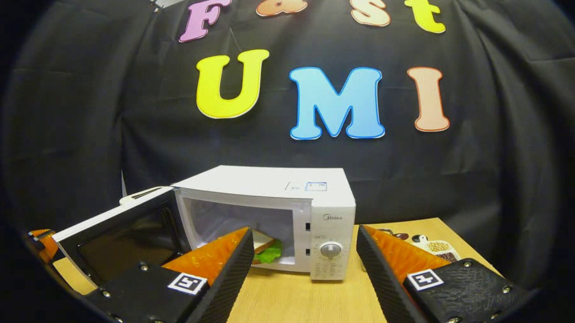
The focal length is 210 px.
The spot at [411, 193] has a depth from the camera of 655 mm.
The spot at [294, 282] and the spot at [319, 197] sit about 239 mm from each other.
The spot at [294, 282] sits 386 mm from the camera.
